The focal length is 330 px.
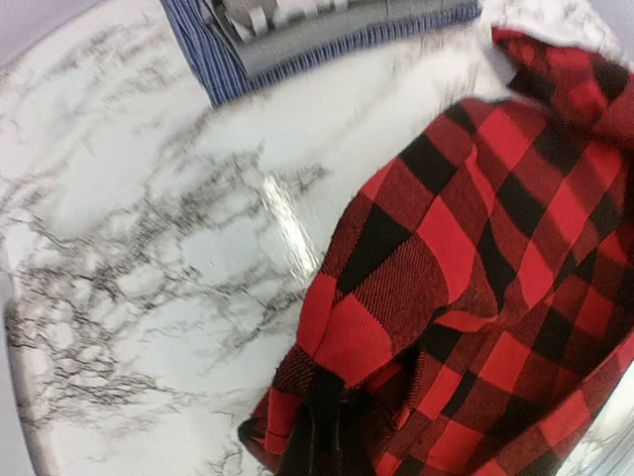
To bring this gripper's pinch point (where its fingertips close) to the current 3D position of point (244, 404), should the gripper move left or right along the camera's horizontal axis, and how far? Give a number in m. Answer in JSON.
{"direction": "left", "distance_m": 0.057}

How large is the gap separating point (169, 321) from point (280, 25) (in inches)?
8.93

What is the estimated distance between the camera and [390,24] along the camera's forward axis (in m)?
0.242

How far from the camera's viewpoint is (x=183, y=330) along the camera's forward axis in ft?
0.718

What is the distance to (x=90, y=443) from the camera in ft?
0.643

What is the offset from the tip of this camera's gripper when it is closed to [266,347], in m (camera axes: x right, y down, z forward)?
(-0.040, 0.018, 0.129)

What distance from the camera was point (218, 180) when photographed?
23.7 centimetres

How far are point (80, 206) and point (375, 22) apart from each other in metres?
0.287

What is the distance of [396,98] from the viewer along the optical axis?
0.260 meters

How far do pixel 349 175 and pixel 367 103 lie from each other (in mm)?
67

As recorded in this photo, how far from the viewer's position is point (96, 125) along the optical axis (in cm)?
23.7

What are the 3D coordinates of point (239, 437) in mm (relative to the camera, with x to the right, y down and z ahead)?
(-59, 134, 202)

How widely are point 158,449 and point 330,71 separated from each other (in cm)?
33.6

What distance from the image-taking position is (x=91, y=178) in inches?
9.04

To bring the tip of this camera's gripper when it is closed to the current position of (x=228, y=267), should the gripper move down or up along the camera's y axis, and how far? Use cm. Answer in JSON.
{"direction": "up", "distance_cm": 3.7}

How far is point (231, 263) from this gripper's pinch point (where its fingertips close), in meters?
0.156

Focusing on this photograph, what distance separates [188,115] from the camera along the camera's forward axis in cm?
24.4

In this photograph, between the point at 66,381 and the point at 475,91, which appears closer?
the point at 66,381

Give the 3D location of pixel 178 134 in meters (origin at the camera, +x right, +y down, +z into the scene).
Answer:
(-0.115, -0.088, 0.241)

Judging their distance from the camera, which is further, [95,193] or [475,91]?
[475,91]

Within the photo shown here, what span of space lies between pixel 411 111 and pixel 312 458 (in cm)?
26.3

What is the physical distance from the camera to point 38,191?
8.80 inches

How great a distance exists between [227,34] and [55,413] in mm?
342

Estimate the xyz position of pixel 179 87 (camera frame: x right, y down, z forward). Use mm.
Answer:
(-123, -134, 247)
